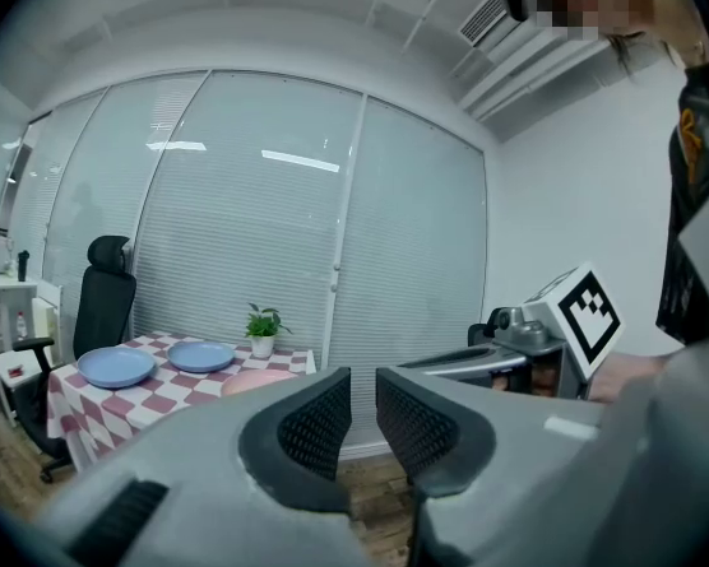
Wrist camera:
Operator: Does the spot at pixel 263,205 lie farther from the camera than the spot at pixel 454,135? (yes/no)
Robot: no
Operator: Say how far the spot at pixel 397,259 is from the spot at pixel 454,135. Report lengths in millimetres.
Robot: 1205
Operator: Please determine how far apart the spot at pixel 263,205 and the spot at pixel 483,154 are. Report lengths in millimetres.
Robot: 1787
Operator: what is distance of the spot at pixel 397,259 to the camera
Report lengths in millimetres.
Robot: 1062
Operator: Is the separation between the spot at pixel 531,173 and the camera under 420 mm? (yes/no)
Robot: no
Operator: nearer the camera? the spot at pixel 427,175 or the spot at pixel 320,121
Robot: spot at pixel 320,121
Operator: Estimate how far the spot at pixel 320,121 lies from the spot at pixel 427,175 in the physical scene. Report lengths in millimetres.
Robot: 761
